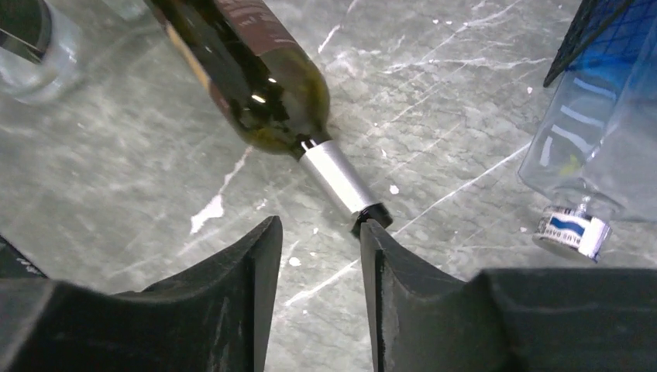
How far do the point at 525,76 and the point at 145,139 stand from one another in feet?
1.05

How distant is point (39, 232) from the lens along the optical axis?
292 mm

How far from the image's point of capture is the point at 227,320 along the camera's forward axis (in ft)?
0.24

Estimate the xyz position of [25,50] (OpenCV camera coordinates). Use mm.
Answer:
(-243, -105, 263)

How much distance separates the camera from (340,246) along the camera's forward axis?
0.849ft

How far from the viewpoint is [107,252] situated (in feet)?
0.92

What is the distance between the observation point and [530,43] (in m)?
0.27

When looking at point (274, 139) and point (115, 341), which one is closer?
point (115, 341)

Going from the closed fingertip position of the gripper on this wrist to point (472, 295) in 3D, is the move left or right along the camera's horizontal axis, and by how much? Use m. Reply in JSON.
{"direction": "right", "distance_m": 0.020}

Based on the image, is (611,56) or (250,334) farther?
(611,56)

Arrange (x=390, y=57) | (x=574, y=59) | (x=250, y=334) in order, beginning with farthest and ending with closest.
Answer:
(x=390, y=57) → (x=574, y=59) → (x=250, y=334)

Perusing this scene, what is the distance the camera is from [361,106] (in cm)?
27.4

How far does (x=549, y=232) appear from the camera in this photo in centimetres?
18.7

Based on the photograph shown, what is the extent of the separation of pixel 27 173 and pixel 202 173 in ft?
0.56

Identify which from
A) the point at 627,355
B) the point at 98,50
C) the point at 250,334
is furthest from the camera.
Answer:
the point at 98,50

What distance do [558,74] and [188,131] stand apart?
0.29 m

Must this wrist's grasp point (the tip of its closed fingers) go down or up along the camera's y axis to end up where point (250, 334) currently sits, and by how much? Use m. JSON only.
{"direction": "down", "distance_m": 0.023}

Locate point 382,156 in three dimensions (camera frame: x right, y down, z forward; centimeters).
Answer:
(3.8, -2.2, 26.5)

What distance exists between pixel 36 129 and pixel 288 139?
0.879ft

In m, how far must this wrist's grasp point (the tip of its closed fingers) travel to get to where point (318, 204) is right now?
0.12

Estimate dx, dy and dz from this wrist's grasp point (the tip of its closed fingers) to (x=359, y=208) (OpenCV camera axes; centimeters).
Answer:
(2.1, -0.4, 5.3)

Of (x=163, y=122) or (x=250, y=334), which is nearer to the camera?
(x=250, y=334)

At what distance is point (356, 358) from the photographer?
245mm

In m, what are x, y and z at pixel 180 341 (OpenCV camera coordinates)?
(-0.025, 0.026, 0.055)

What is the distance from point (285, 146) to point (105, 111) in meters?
0.20

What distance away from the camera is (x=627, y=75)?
0.639 feet

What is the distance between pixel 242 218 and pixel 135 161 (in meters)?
0.11
